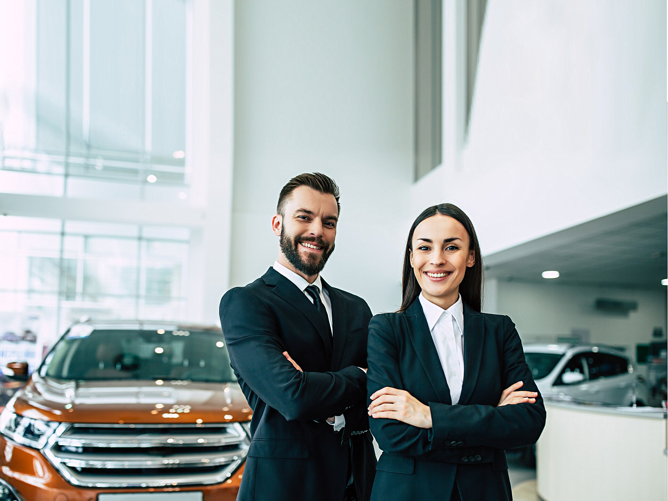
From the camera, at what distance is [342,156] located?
9.07 meters

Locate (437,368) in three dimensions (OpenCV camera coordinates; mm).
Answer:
(270, 306, 1555)

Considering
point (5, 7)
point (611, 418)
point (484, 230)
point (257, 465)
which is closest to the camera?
point (257, 465)

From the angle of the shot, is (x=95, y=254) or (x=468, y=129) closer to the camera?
(x=468, y=129)

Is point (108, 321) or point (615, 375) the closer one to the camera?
point (108, 321)

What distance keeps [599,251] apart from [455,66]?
9.39ft

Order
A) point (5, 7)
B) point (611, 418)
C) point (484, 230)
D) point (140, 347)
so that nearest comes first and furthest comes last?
point (140, 347), point (611, 418), point (484, 230), point (5, 7)

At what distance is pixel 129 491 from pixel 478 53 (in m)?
6.51

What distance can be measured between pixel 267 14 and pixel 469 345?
818 cm

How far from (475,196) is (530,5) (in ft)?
7.07

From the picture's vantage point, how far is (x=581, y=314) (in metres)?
11.3

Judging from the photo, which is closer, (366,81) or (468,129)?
(468,129)

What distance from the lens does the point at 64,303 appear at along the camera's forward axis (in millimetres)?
9141

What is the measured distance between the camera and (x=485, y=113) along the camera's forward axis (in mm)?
6734

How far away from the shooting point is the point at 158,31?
922cm

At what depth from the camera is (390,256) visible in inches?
359

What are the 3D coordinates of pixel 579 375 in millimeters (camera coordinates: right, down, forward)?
(2818, 1436, 6863)

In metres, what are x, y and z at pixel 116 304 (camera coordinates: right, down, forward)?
(-3.40, 0.84, 9.37)

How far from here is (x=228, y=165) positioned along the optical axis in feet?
27.0

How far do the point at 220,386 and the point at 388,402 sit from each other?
185 centimetres

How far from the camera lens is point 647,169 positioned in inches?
159

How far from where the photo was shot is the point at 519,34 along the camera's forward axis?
19.5 ft

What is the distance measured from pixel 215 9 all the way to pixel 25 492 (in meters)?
7.19
